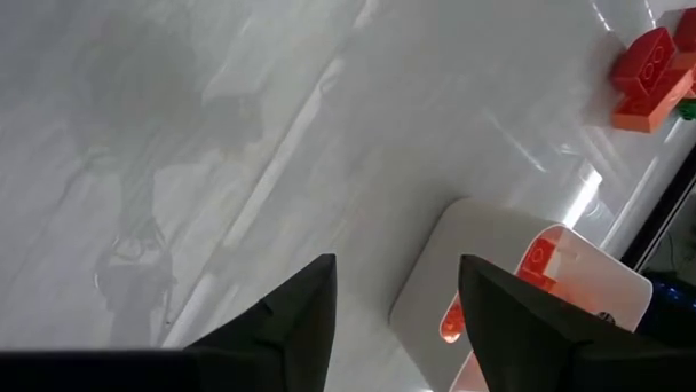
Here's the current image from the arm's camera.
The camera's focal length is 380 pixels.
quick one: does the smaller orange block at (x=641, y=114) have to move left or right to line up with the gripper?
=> left
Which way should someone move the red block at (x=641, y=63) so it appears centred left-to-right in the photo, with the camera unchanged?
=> left
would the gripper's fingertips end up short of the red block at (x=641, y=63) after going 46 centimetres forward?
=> no
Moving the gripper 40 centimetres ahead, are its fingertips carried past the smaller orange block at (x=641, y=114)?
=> yes
